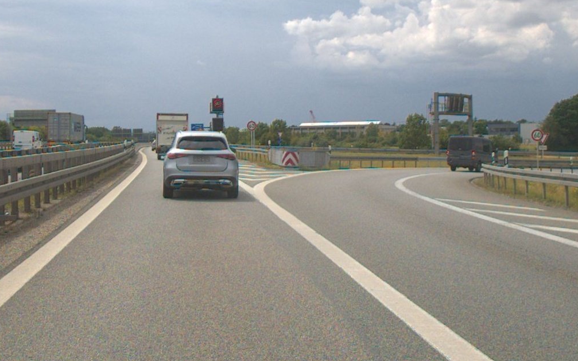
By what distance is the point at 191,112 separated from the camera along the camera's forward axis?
6309 centimetres

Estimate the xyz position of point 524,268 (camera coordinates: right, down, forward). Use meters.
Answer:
(2.77, 0.98, 11.24)

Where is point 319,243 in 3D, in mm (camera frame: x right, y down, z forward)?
(424, 856, 13317)

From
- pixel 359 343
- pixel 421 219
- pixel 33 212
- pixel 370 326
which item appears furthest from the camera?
pixel 33 212

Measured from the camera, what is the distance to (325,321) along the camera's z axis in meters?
7.81

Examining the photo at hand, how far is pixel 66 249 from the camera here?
12343 mm

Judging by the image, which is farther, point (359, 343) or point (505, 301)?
point (505, 301)

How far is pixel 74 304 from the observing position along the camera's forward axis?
8375 mm

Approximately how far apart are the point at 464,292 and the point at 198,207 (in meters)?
10.9

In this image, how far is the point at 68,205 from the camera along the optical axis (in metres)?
20.8

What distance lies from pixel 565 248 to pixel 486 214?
5.71 m

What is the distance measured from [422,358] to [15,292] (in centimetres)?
430

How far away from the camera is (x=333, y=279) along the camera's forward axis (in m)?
10.2

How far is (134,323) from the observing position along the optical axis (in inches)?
297

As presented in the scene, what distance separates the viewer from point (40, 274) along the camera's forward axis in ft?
33.2

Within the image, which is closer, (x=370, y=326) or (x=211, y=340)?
(x=211, y=340)

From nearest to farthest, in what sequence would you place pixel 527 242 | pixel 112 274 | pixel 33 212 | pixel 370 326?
1. pixel 370 326
2. pixel 112 274
3. pixel 527 242
4. pixel 33 212

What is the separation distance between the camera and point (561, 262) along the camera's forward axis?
1193 centimetres

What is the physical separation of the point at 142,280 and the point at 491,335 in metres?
3.96

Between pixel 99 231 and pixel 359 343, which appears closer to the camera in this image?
pixel 359 343

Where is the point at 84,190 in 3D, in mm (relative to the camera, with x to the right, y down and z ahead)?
(-5899, 292, 26362)

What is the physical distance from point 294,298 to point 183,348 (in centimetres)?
229

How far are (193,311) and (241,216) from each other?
957 cm
